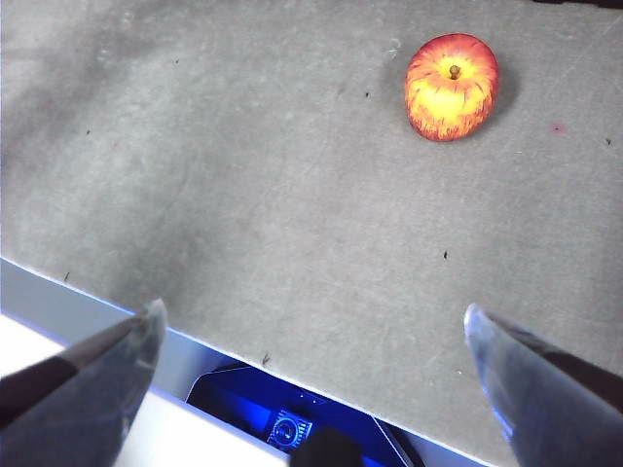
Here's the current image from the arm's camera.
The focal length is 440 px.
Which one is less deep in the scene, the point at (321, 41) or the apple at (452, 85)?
the apple at (452, 85)
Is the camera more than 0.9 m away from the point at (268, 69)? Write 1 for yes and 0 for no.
0
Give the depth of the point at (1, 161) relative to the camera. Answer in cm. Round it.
about 49 cm
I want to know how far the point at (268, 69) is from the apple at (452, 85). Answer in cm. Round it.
about 20 cm
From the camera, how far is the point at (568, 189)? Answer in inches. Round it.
about 13 in
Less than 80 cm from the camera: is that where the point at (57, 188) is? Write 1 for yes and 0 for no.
1
